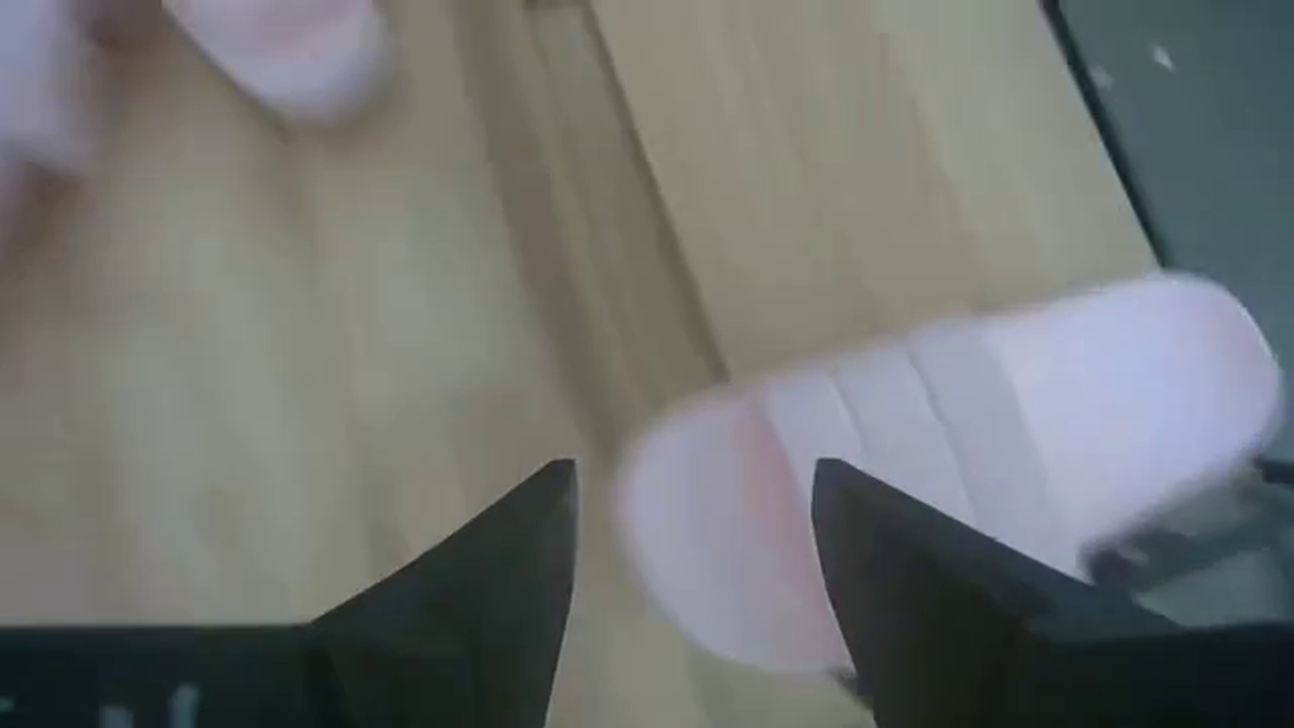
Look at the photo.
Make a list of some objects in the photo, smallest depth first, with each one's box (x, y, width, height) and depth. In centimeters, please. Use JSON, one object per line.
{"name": "pink slipper", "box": [619, 275, 663, 398], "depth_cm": 24.1}
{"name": "pink slipper", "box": [166, 0, 222, 123], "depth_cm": 37.2}

